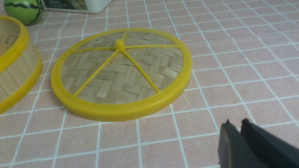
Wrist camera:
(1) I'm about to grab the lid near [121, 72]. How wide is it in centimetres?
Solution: My estimate is 21.3 cm.
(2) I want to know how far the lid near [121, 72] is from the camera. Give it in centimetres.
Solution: I'd estimate 31.8 cm.
